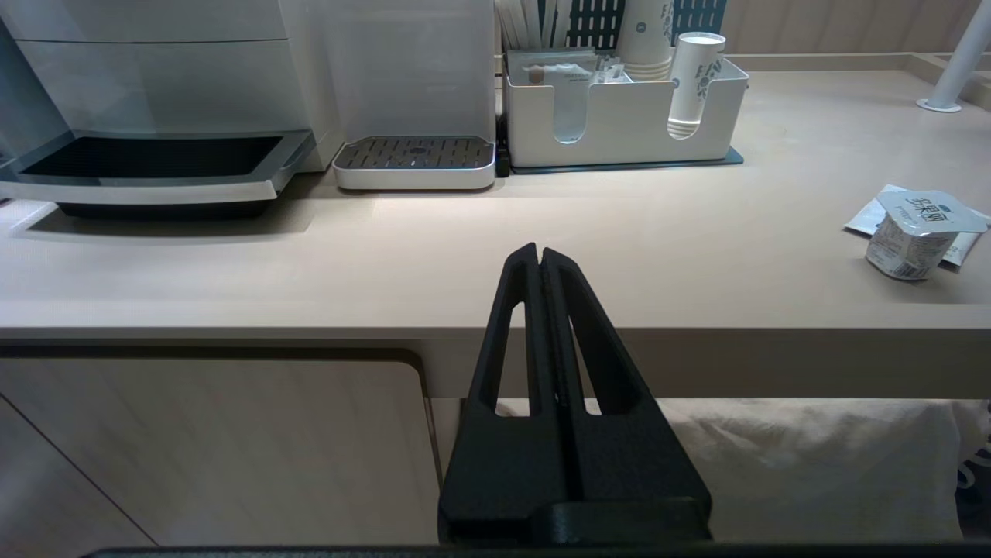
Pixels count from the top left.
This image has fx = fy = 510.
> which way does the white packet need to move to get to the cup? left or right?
Left.
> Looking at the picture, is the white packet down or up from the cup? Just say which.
Down.
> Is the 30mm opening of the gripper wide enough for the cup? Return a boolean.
False
